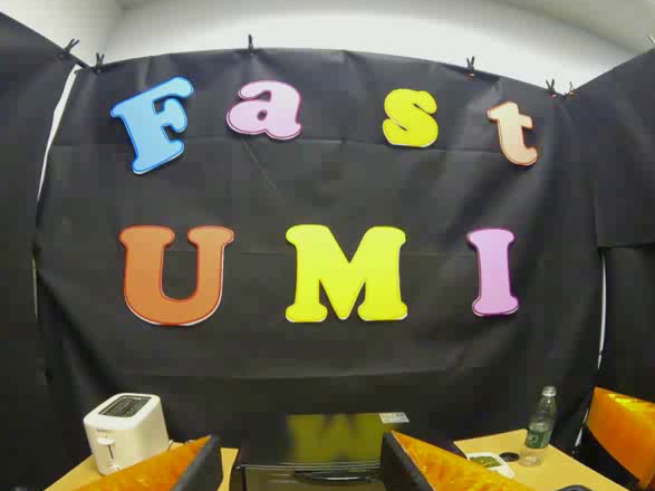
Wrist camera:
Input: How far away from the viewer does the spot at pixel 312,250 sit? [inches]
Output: 37.0
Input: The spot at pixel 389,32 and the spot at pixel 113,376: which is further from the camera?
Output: spot at pixel 389,32
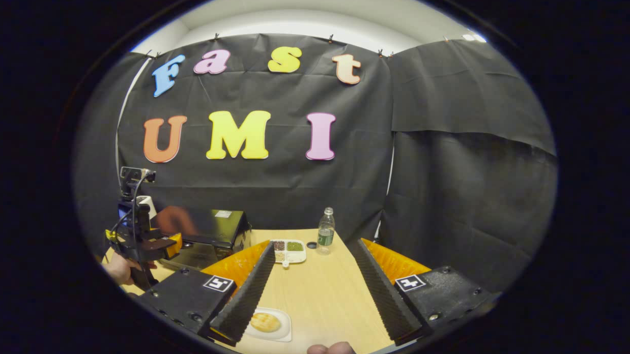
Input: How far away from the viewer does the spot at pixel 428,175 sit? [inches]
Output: 27.3
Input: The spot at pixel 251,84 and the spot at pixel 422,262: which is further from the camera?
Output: spot at pixel 251,84
